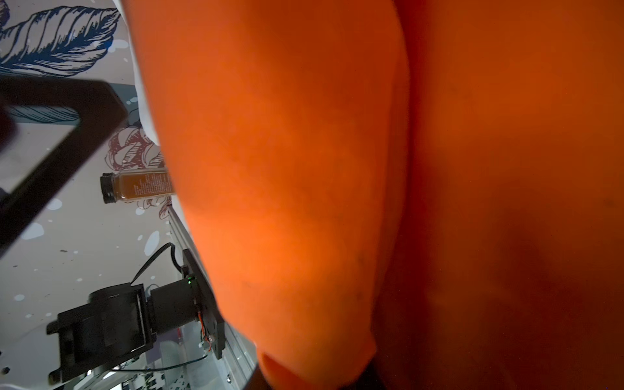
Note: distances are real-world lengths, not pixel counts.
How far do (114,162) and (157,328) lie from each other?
0.384 m

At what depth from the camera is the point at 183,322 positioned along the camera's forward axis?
32.0 cm

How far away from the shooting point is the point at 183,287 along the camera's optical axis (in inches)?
12.69

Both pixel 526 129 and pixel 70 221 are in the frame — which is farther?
pixel 70 221

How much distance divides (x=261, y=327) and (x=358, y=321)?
3.1 cm

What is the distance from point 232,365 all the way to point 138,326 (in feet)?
0.458

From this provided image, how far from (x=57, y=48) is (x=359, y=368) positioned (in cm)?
64.1

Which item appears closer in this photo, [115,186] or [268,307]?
[268,307]

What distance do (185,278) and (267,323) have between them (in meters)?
0.322

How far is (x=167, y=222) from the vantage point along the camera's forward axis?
1.971 feet

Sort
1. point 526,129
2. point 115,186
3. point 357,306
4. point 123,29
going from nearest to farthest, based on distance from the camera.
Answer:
point 526,129 < point 357,306 < point 115,186 < point 123,29

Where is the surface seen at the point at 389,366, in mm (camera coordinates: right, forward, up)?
(32, 90, -67)

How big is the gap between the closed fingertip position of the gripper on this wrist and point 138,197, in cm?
40.9

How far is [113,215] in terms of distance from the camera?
1.739 feet

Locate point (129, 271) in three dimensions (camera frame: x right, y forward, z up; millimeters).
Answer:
(-487, 582, -193)

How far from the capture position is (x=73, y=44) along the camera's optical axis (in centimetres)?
40.0

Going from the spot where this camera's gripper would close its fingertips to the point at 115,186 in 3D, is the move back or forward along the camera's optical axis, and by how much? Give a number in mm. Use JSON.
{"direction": "forward", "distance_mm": 262}

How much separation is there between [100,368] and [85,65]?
19.15 inches

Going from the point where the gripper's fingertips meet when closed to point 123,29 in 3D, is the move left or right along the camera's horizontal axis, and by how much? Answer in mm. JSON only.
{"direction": "left", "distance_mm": 373}

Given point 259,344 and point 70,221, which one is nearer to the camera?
point 259,344

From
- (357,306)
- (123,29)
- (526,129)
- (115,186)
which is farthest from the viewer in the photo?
(123,29)

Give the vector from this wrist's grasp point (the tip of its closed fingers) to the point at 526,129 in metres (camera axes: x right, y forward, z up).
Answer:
(0.046, -0.048, 0.064)

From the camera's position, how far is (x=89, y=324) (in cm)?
26.2

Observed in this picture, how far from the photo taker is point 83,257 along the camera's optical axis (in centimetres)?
51.5

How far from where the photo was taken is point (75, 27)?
394mm

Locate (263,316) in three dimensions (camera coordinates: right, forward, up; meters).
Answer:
(-0.016, 0.070, -0.037)

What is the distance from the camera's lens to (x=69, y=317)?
251 millimetres
